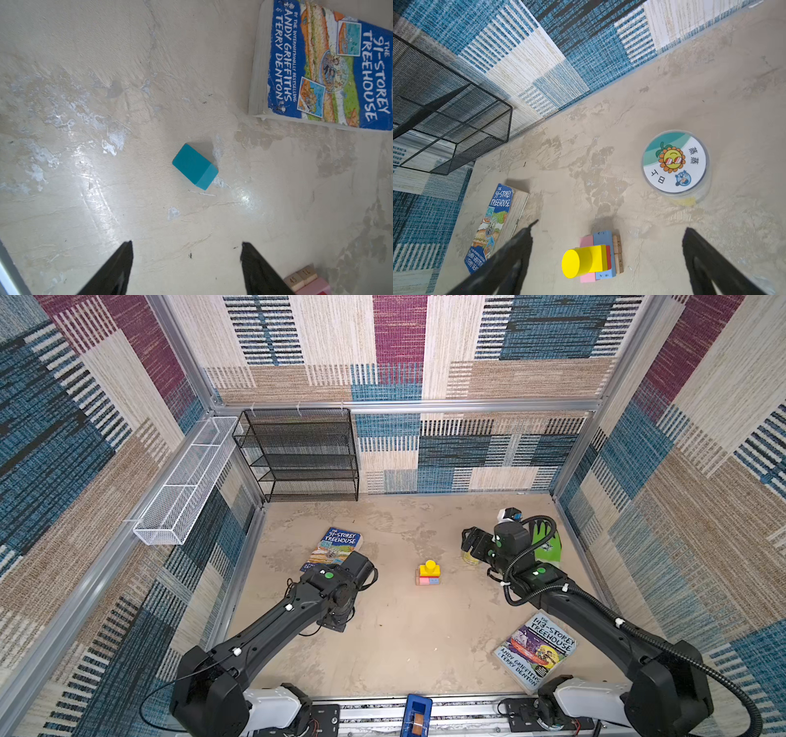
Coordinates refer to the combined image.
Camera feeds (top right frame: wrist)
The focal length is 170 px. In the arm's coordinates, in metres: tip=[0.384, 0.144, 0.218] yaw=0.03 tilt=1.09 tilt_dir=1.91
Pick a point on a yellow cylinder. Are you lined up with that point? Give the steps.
Yellow cylinder: at (576, 263)
Spot straight below the gripper: (673, 247)
Error right in the image: about -0.109 m
Error up in the image: about -0.017 m
Image right, in the arm's axes = (cos(yaw), sin(yaw)) = (cos(0.03), sin(0.03)) = (1.000, 0.030)
Image up, in the arm's axes = (-sin(yaw), cos(yaw)) = (-0.030, 1.000)
Move = error right * image right + error up * image up = -0.109 * (1.000, 0.030) + (-0.017) * (-0.030, 1.000) = (-0.108, -0.020) m
Goal = tip + move = (0.384, 0.144) + (-0.108, -0.020) = (0.276, 0.124) m
Distance to move = sqrt((-0.108)^2 + (-0.020)^2) = 0.110 m
Lined up (within 0.02 m)? 0.110 >= 0.02, so no
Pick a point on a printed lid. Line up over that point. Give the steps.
Printed lid: at (674, 161)
Spot straight below the gripper: (673, 247)
Error right in the image: about 0.036 m
Error up in the image: about 0.085 m
Image right, in the arm's axes = (cos(yaw), sin(yaw)) = (cos(0.03), sin(0.03)) = (1.000, 0.030)
Image up, in the arm's axes = (-sin(yaw), cos(yaw)) = (-0.030, 1.000)
Move = error right * image right + error up * image up = 0.036 * (1.000, 0.030) + 0.085 * (-0.030, 1.000) = (0.033, 0.086) m
Goal = tip + move = (0.384, 0.144) + (0.033, 0.086) = (0.417, 0.230) m
Distance to move = sqrt(0.033^2 + 0.086^2) = 0.092 m
Already lined up (within 0.02 m)? 0.092 >= 0.02, so no
